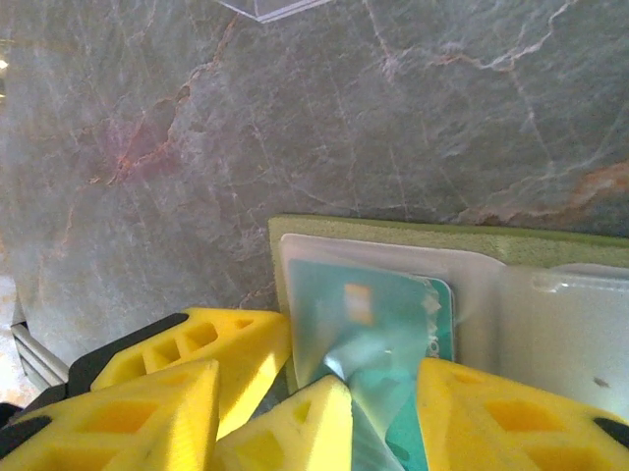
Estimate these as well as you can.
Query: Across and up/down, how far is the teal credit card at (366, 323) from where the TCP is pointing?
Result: 0.013 metres right / 0.003 metres up
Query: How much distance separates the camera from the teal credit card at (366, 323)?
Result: About 0.107 metres
